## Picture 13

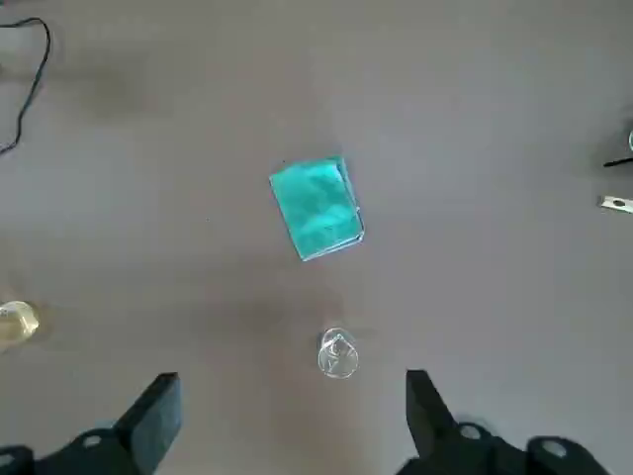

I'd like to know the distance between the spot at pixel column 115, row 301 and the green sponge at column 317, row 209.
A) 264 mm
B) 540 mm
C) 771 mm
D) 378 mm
D
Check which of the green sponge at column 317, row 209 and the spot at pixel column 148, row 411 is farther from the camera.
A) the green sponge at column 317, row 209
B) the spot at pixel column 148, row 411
A
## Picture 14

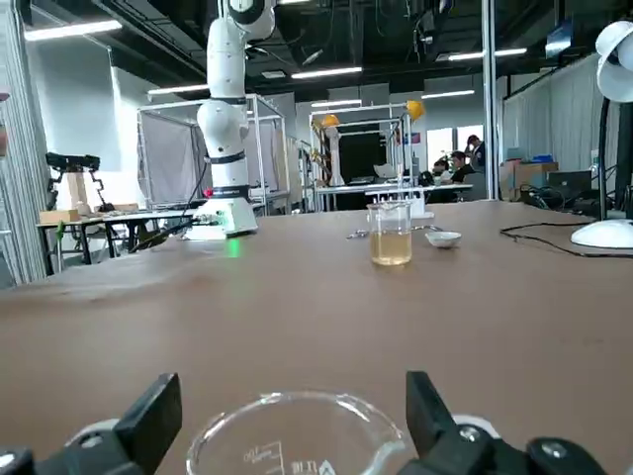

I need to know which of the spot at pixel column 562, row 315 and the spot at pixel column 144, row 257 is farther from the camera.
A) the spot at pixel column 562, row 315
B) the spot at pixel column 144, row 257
B
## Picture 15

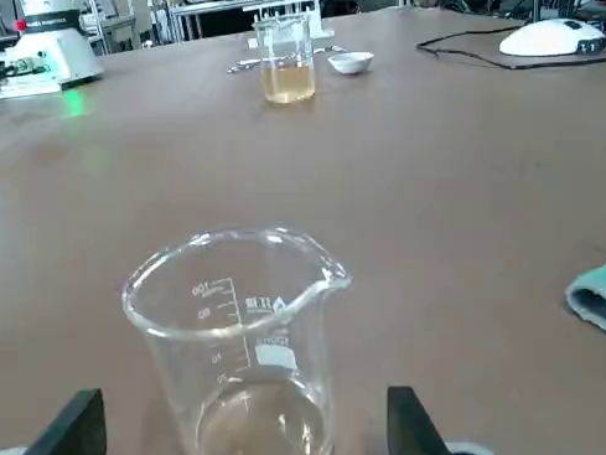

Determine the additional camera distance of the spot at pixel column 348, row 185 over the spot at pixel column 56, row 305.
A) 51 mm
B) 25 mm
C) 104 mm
C
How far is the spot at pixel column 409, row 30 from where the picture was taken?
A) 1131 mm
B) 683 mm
A
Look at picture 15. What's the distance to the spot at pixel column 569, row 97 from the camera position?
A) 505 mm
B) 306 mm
A
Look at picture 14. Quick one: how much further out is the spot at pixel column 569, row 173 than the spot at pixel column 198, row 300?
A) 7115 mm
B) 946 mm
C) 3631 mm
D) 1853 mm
B
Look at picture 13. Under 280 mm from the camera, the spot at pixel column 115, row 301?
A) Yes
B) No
B
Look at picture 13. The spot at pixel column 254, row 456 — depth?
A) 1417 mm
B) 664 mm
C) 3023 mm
B
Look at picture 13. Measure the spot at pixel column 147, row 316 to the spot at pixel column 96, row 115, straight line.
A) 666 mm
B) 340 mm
B
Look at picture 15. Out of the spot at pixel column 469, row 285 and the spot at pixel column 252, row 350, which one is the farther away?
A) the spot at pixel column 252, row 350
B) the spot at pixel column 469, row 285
B
